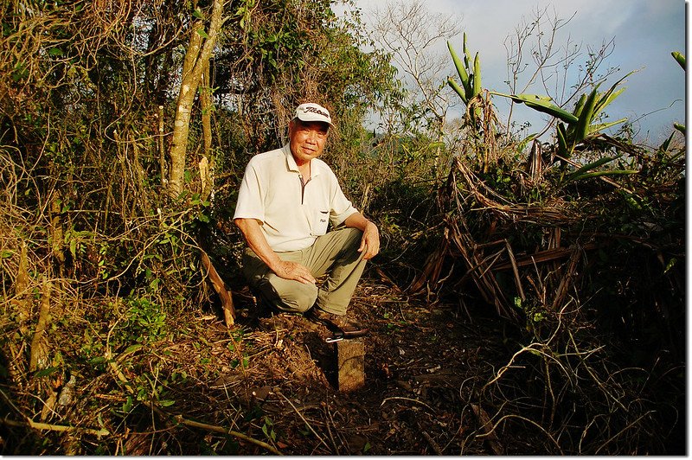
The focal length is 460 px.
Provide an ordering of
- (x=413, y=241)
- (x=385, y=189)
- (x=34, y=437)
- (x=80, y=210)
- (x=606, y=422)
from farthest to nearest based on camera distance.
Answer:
1. (x=385, y=189)
2. (x=413, y=241)
3. (x=80, y=210)
4. (x=606, y=422)
5. (x=34, y=437)

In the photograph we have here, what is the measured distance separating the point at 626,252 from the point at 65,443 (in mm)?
3087

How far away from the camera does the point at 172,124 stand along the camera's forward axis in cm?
362

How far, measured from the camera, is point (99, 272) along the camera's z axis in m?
3.06

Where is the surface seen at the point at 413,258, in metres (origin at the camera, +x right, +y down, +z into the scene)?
(0.65, 0.27, 4.43)

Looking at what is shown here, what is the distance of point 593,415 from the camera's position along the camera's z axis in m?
2.35

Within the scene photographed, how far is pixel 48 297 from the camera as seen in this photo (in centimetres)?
234

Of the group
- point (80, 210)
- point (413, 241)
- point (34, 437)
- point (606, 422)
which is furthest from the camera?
point (413, 241)

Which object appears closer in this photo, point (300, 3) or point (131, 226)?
point (131, 226)

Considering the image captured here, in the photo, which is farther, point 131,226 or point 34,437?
point 131,226

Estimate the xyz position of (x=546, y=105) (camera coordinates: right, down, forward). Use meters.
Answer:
(1.76, -1.09, 4.07)

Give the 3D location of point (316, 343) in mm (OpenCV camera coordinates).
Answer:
(-209, 795, 3234)

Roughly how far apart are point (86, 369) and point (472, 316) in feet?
8.66

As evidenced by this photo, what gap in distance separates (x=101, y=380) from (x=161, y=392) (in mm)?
306

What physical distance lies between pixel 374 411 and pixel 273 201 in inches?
60.3

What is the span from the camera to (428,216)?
4.64m

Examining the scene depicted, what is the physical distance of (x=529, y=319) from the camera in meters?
2.90

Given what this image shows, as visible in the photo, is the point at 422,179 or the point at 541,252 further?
the point at 422,179

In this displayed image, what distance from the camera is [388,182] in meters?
5.44

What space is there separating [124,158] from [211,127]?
157 cm

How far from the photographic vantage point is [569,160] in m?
3.87

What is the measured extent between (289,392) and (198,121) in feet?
8.50

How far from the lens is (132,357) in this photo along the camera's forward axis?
2693 millimetres
